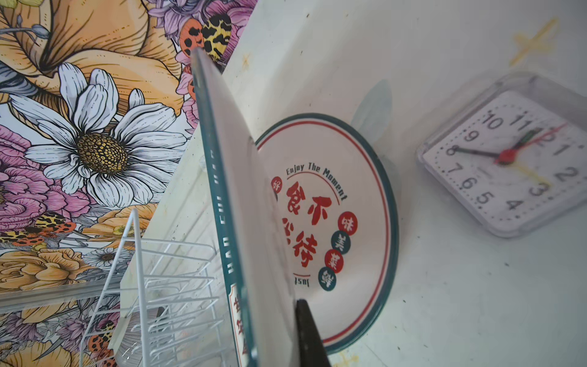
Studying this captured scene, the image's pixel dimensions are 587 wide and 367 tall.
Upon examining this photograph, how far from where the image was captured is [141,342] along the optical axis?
14.87 inches

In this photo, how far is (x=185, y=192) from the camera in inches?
16.88

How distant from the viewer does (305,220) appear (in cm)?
20.1

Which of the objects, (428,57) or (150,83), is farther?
(150,83)

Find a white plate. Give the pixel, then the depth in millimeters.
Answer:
[359, 197], 163 millimeters

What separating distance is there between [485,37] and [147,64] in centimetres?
42.4

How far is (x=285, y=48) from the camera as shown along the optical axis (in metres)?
0.255

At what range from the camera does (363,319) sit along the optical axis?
139mm

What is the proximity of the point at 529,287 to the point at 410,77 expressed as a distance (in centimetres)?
13.9

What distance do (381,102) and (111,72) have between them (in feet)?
1.327

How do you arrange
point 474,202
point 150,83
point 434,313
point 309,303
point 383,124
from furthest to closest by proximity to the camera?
1. point 150,83
2. point 309,303
3. point 383,124
4. point 434,313
5. point 474,202

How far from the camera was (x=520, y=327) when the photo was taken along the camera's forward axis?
0.347ft

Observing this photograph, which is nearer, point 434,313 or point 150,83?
point 434,313

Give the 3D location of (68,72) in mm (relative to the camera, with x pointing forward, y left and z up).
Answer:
(305, 325, 171)

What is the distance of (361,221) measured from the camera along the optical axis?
0.161 meters

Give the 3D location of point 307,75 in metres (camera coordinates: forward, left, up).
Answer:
(0.226, -0.022, 0.122)

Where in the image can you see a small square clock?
(508,158)

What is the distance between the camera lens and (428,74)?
14.6 centimetres

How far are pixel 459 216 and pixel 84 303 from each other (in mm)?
1101
